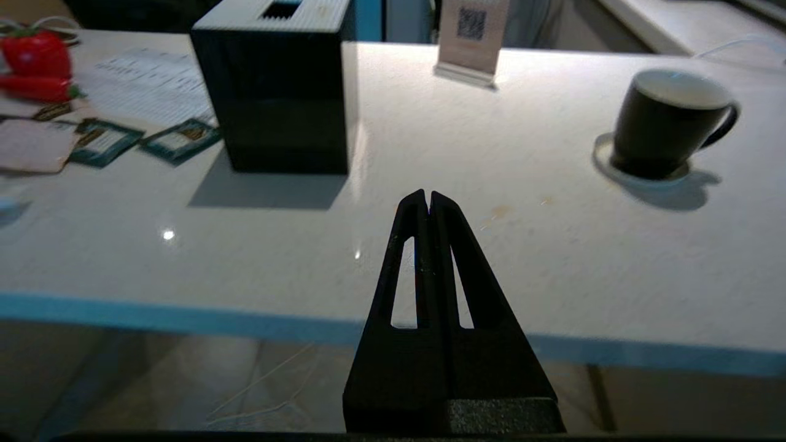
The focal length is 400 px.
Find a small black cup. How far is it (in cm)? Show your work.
Pixel: (663, 122)
Edge pixels: (656, 179), (692, 72)
Size in pixels = sqrt((692 - 656)^2 + (179 - 72)^2) = 113 px
Real size: about 11.6 cm
Depth = focal length * real size / size in pixels = 400 * 11.6 / 113 = 41.1 cm
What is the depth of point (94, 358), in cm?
108.3
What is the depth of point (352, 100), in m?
0.400
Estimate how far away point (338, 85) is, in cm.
33.9
